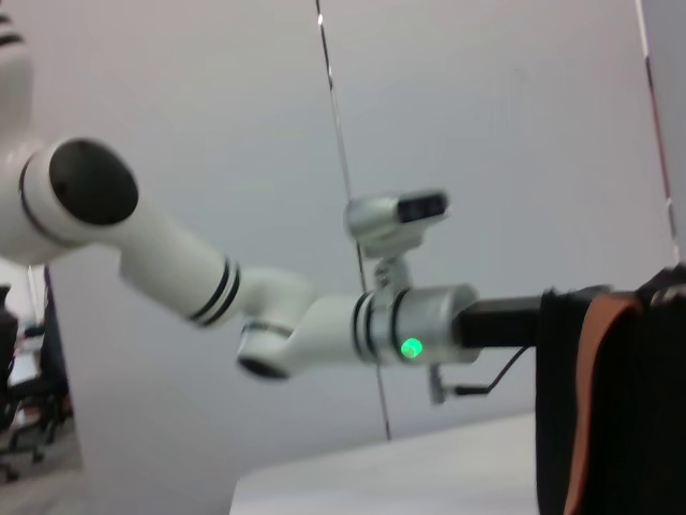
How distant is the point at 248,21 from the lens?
82.8 centimetres

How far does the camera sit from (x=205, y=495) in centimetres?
83.9

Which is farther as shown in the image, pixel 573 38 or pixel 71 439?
pixel 71 439

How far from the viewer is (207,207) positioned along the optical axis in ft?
2.73

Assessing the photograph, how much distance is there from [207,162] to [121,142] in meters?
0.11

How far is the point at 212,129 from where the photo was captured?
2.720ft

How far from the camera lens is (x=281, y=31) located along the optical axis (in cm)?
83.0

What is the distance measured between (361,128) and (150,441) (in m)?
0.48

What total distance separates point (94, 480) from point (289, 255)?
1.238 feet

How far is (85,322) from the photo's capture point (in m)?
0.83

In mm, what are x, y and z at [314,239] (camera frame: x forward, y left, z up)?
(839, 46, 25)

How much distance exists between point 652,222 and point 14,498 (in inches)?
137.83

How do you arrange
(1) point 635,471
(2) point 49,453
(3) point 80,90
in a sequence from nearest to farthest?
(1) point 635,471 → (3) point 80,90 → (2) point 49,453

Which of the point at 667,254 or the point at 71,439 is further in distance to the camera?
the point at 71,439

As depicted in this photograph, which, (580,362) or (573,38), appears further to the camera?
(573,38)

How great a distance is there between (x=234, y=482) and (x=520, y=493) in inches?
15.61

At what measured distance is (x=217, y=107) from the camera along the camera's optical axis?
828mm

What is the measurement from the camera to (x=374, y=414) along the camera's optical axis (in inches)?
33.27

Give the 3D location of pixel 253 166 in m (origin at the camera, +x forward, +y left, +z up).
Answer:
(0.833, 0.124, 0.118)

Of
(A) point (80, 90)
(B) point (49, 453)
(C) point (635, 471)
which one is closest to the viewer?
(C) point (635, 471)

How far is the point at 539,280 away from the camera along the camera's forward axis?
851mm

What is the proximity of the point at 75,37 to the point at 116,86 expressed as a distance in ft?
0.25

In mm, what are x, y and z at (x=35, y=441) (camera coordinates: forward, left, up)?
(4477, 2147, -1246)
